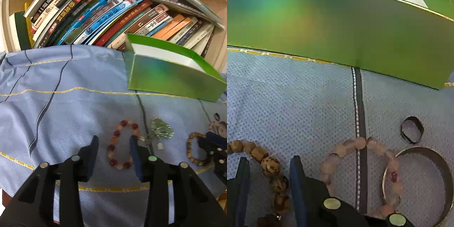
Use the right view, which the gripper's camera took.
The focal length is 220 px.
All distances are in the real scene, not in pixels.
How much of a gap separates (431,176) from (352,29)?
0.123 meters

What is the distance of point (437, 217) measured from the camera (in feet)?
0.425

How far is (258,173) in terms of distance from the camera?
12.1 cm

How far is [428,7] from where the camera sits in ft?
0.775

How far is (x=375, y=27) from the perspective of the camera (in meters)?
0.156

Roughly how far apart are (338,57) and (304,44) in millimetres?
31

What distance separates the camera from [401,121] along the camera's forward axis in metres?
0.170

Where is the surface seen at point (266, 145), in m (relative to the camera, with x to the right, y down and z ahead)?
(-0.047, 0.021, 0.133)

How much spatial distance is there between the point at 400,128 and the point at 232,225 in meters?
0.135

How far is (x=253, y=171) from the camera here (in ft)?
0.397

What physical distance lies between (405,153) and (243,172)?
111 mm

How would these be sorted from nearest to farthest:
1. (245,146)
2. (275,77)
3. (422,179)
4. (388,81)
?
(245,146) → (422,179) → (275,77) → (388,81)

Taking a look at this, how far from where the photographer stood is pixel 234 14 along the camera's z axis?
0.487 ft

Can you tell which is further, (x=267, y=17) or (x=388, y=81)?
(x=388, y=81)

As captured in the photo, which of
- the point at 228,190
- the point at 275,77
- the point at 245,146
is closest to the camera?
the point at 228,190

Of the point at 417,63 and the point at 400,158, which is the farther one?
the point at 417,63

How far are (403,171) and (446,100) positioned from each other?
0.096m

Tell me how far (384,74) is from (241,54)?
5.18 inches

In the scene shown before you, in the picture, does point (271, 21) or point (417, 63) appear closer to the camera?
point (271, 21)

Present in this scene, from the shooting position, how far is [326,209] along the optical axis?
3.03 inches

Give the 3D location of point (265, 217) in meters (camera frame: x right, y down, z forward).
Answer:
(-0.037, 0.056, 0.102)

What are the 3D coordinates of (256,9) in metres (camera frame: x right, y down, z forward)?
(-0.060, -0.082, 0.145)

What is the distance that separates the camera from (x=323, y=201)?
0.268 ft
